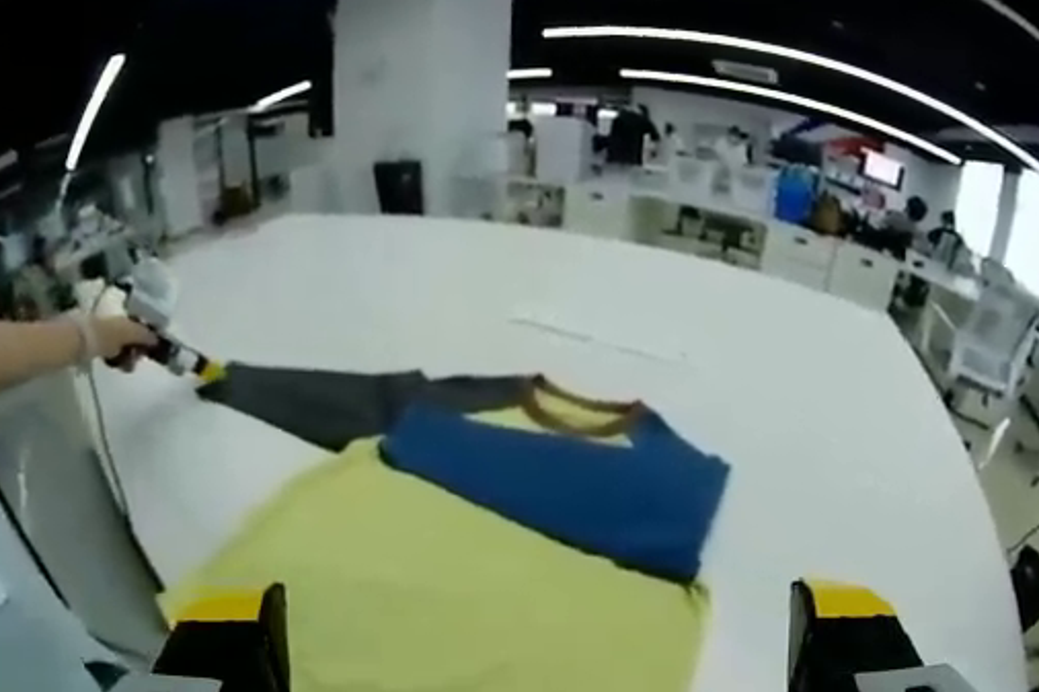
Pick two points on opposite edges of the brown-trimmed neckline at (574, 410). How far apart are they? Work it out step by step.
Actual span ~ 12.2 cm
Edges: (524, 397), (633, 426)
Span in pixels = sqrt((633 - 524)**2 + (426 - 397)**2) = 113 px
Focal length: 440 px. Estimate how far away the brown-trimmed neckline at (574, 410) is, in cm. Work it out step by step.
Distance from the camera = focal length * actual span / span in pixels = 440 * 12.2 / 113 = 47.5 cm
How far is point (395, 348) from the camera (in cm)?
58.5
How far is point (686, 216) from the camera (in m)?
4.388
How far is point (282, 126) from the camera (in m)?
5.470
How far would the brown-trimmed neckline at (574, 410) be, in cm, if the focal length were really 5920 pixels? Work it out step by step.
Distance from the camera = focal length * actual span / span in pixels = 5920 * 12.2 / 113 = 639.2 cm
